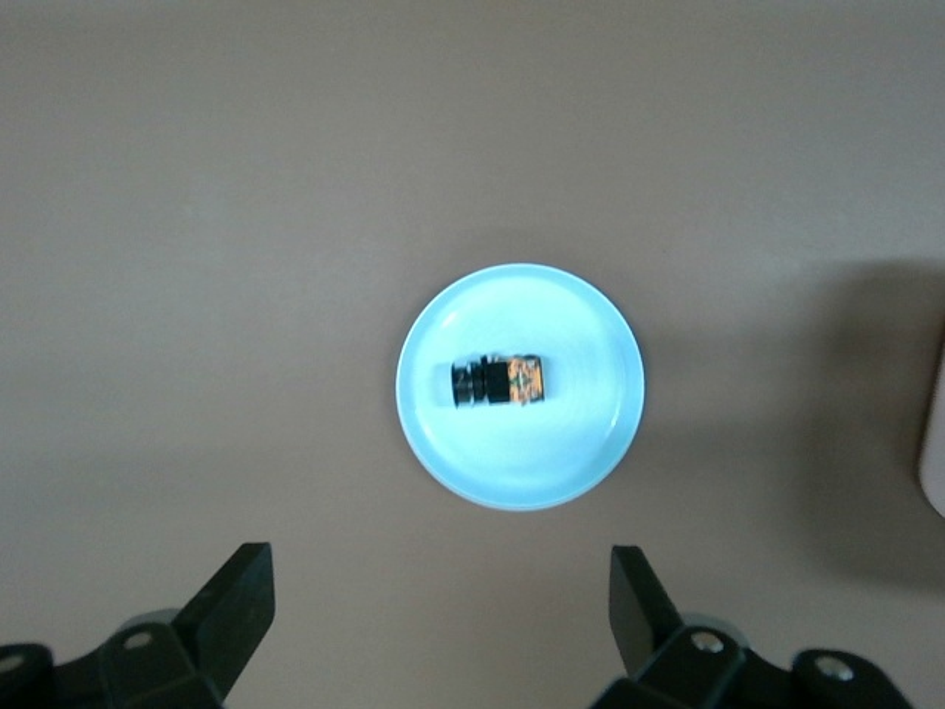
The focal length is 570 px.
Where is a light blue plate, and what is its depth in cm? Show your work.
Position in the image: (507, 457)
Opposite edges: (396, 387), (643, 387)
Apparent size = 643 - 396 = 247 px
True size: about 18.5 cm
Distance = focal length * true size / apparent size = 570 * 18.5 / 247 = 42.7 cm
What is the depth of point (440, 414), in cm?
44.3
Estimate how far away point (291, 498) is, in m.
0.459
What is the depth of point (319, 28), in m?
0.426
